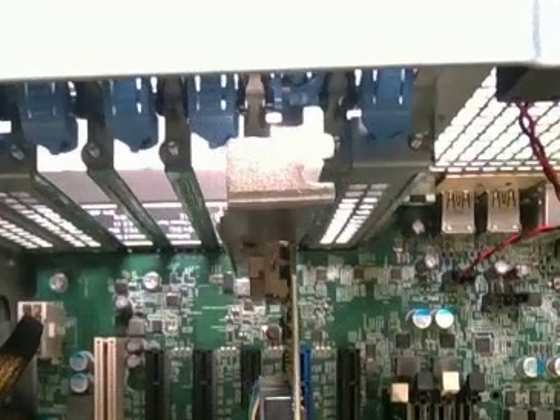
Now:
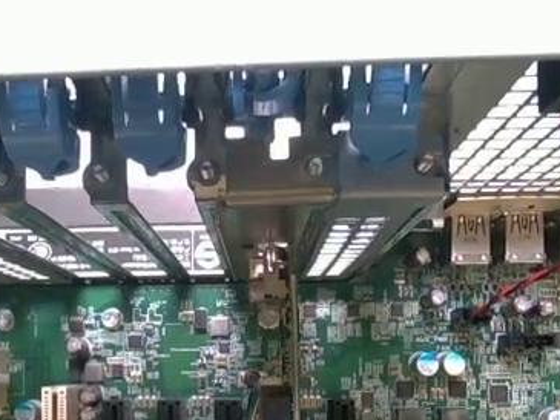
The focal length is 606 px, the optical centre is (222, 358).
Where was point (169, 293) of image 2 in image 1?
[201, 259]
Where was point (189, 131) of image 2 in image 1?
[240, 116]
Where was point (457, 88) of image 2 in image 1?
[441, 83]
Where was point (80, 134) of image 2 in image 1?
[158, 118]
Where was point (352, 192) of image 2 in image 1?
[362, 163]
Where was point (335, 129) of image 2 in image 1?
[349, 115]
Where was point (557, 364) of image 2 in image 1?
[532, 319]
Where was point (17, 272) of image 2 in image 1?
[77, 238]
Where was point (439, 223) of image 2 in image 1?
[431, 197]
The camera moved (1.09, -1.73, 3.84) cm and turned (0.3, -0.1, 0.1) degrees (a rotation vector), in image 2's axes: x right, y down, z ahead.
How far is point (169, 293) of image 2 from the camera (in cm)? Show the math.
Match in image 1: (201, 259)
Lens distortion: small
Without the rotation = (201, 259) rotated by (-0.3, 0.1, -0.1) degrees = (202, 262)
Shift in x = 202 - 169 = 33 px
Pixels from centre = 202 - 222 = -20 px
Depth = (focal length × move right - pixels from centre × move ahead) / shift = (606 × 1.09 - (-20) × 3.84) / 33 = (660.54 - (-76.8)) / 33 = 737.34 / 33 = 22.3 cm
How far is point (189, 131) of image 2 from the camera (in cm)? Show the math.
Match in image 1: (240, 116)
Lens distortion: small
Without the rotation = (240, 116) rotated by (-0.3, 0.1, -0.1) degrees = (241, 120)
Shift in x = 241 - 189 = 52 px
Pixels from centre = 241 - 222 = 19 px
Depth = (focal length × move right - pixels from centre × move ahead) / shift = (606 × 1.09 - 19 × 3.84) / 52 = (660.54 - 72.96) / 52 = 587.58 / 52 = 11.3 cm
